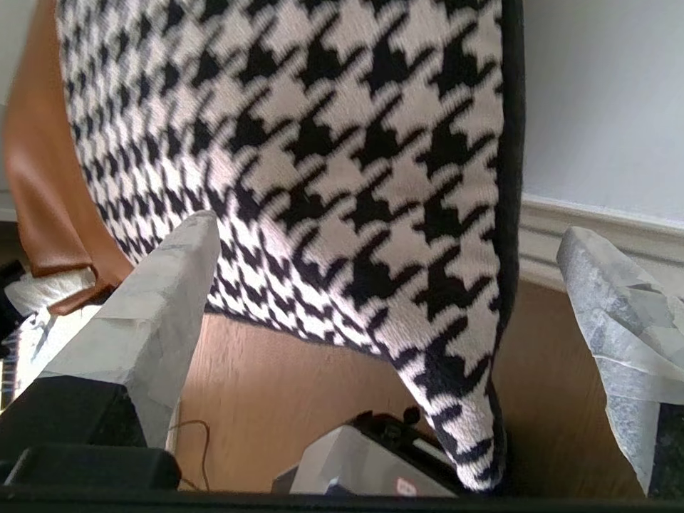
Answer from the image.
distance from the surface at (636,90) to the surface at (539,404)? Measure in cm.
About 48.1 cm, straight-line.
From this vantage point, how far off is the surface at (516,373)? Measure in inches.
Looks like 29.9 in.
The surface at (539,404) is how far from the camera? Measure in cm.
73.6 cm from the camera.
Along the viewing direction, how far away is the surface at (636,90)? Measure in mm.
About 516 mm.
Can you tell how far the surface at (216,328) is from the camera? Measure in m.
It's roughly 1.435 m from the lens.
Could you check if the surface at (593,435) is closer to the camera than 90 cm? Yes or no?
Yes.
